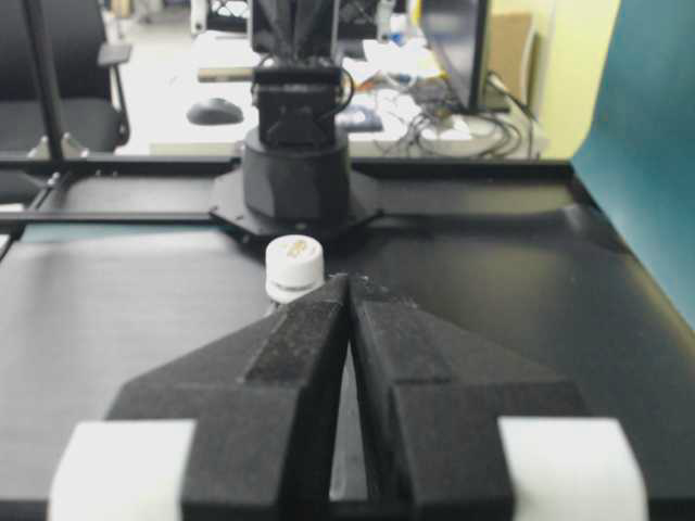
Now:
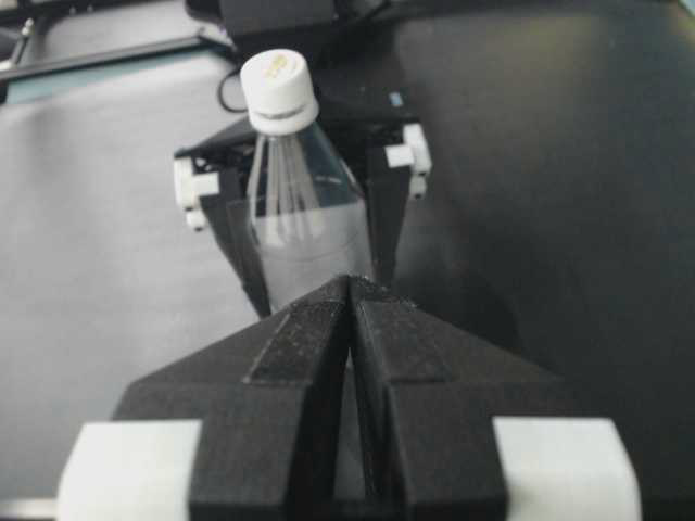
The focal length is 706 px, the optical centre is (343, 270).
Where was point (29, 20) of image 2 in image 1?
[57, 173]
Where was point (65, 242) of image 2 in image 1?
[56, 372]
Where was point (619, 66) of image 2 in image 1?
[572, 298]
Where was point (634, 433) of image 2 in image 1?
out of view
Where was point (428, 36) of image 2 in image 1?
[411, 247]
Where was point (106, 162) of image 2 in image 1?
[108, 306]
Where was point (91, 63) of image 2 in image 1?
[108, 219]
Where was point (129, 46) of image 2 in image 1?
[146, 211]
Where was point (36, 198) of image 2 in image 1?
[35, 327]
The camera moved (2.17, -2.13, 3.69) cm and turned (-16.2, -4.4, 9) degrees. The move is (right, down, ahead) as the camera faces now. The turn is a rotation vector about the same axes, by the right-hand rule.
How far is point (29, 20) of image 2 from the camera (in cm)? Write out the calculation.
In image 1: (57, 173)
Lens distortion: small
Corrected for the turn = (57, 173) rotated by (16.2, 4.4, -9) degrees = (72, 8)
Shift in x = 72 - 29 = 43 px
Pixels from centre = 72 - 343 = -271 px
Depth = (focal length * move right - pixels from centre * move ahead) / shift = (706 * 2.17 - (-271) * 3.69) / 43 = (1532.02 - (-999.99)) / 43 = 2532.01 / 43 = 58.9 cm
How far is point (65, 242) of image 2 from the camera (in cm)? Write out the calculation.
In image 1: (56, 372)
Lens distortion: small
Corrected for the turn = (56, 372) rotated by (16.2, 4.4, -9) degrees = (123, 210)
Shift in x = 123 - 65 = 58 px
Pixels from centre = 123 - 343 = -220 px
Depth = (focal length * move right - pixels from centre * move ahead) / shift = (706 * 2.17 - (-220) * 3.69) / 58 = (1532.02 - (-811.8)) / 58 = 2343.82 / 58 = 40.4 cm
